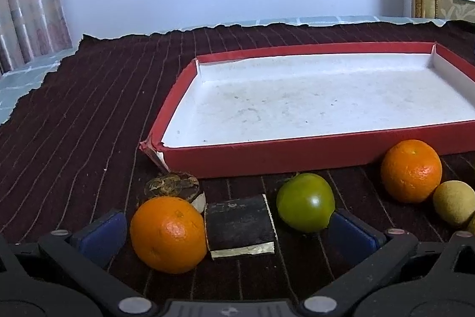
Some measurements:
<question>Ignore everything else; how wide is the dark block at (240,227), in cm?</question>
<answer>3.4 cm</answer>
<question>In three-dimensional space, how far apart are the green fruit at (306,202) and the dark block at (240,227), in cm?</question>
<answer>3.9 cm</answer>
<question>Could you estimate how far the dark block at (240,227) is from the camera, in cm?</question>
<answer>15.1 cm</answer>
